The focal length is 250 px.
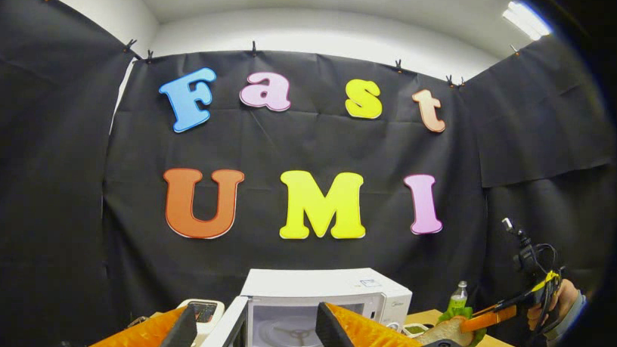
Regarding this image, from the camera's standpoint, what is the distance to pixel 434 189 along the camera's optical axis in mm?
996

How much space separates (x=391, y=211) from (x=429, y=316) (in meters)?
0.518

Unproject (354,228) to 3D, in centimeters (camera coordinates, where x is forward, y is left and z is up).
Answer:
(90.6, -18.3, -23.6)

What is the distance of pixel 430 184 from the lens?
997 mm

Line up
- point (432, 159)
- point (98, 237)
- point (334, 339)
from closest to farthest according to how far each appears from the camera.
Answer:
point (334, 339) < point (98, 237) < point (432, 159)

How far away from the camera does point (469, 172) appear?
1.022 m

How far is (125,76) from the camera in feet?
2.629

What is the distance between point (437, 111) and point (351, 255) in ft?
3.076

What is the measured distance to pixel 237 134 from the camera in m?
0.903

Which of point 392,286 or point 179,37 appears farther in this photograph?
point 179,37

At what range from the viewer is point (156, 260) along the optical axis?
69.3 cm

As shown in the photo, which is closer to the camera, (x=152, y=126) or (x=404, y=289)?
(x=404, y=289)

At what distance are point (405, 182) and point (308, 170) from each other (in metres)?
0.422

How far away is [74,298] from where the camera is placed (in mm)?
416

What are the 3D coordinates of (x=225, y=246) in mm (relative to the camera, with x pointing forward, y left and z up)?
(782, 289, -291)

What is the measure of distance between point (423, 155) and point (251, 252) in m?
0.886

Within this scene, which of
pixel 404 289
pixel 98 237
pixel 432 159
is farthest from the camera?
pixel 432 159

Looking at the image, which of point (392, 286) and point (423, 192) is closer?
point (392, 286)

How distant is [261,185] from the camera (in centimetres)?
87.6

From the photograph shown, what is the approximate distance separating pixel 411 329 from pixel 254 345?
0.531m

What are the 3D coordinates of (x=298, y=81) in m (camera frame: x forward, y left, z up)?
(1.030, 0.029, 0.477)

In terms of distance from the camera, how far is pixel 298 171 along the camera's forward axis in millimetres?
918

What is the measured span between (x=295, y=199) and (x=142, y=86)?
0.892 metres
